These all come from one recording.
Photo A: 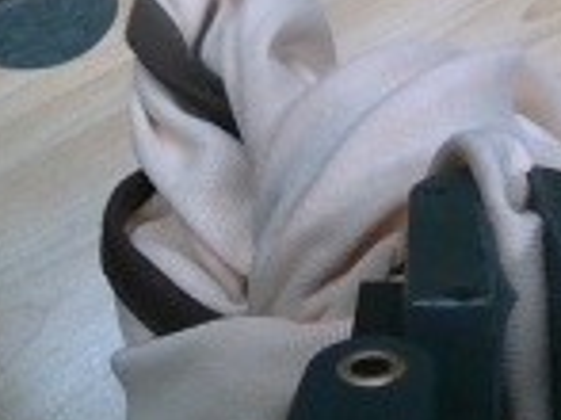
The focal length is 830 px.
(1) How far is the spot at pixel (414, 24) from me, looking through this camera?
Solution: About 26.9 centimeters.
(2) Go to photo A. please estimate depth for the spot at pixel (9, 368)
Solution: About 22.4 centimeters.
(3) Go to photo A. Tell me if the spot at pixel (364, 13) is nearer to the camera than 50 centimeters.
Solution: Yes.
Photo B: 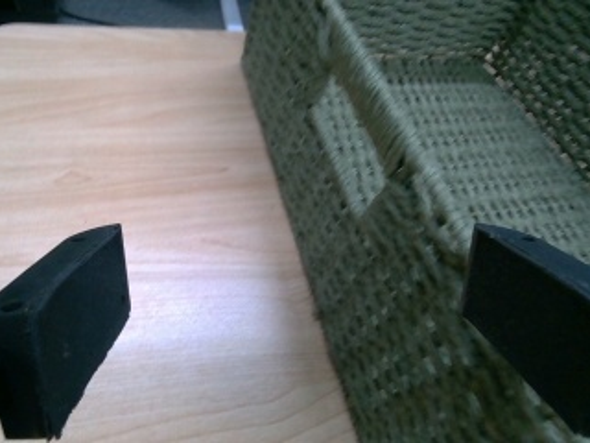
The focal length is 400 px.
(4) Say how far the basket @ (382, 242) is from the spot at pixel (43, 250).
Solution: About 18.7 centimeters.
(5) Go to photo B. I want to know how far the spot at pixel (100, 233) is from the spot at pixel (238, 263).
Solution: About 16.0 centimeters.
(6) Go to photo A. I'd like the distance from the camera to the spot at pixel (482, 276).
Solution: About 8.2 centimeters.
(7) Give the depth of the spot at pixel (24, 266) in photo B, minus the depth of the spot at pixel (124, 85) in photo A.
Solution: -4.9 centimeters.
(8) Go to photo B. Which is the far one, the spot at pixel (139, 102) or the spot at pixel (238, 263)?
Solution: The spot at pixel (139, 102).
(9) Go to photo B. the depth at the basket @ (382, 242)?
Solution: About 16.9 centimeters.
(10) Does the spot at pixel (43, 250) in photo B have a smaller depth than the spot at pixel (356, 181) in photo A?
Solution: No.
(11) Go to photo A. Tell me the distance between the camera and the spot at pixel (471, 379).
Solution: About 7.8 centimeters.
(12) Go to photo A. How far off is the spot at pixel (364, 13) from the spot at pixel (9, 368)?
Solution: About 14.8 centimeters.
